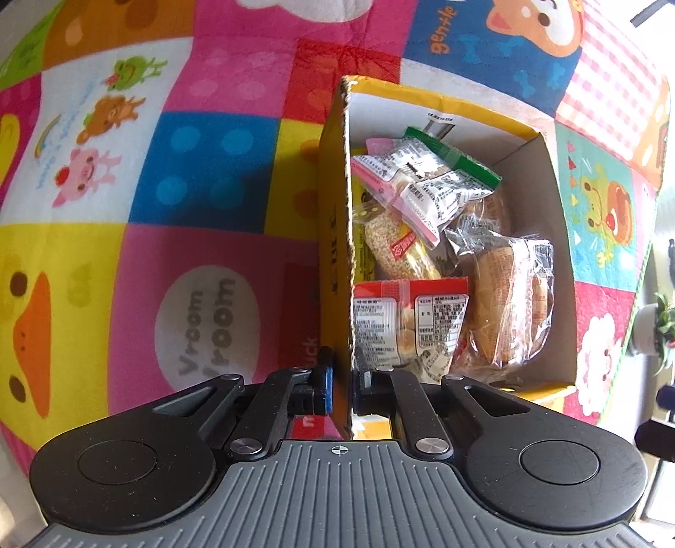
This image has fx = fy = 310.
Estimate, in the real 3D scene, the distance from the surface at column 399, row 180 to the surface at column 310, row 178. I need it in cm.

About 7.8 centimeters

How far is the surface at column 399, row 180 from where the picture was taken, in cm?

About 16.4 centimeters

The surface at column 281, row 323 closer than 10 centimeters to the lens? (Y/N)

N

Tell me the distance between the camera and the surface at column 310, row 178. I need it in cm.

About 21.9 centimeters

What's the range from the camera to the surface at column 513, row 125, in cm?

About 17.5 centimeters

